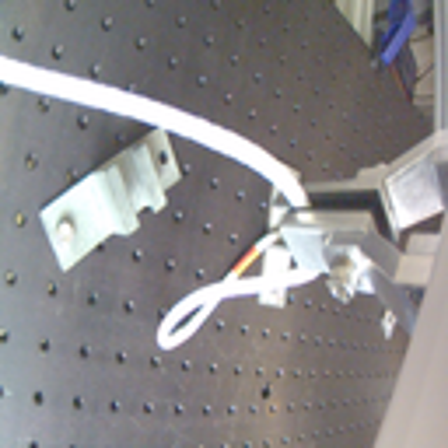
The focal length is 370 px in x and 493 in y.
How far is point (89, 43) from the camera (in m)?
0.20
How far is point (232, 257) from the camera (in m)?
0.27
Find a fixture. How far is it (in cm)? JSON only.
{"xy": [117, 201], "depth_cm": 18.7}
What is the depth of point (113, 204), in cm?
19.1
